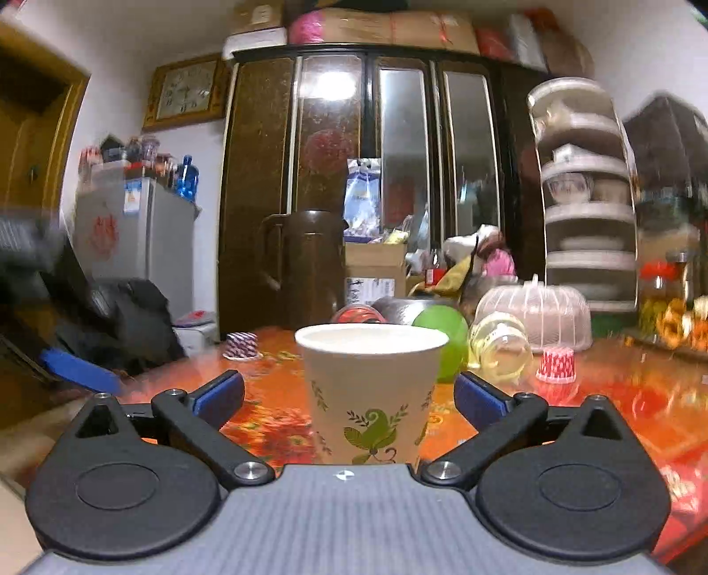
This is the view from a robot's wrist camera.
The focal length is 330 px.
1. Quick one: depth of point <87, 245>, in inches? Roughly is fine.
Around 48 in
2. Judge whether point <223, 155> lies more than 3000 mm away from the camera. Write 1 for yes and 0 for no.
0
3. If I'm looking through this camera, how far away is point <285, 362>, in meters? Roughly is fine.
Around 0.41 m
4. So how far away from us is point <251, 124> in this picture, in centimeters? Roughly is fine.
Around 129 cm
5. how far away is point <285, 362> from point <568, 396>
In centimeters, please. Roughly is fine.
Around 33 cm
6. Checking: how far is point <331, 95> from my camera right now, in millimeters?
Around 1278 mm
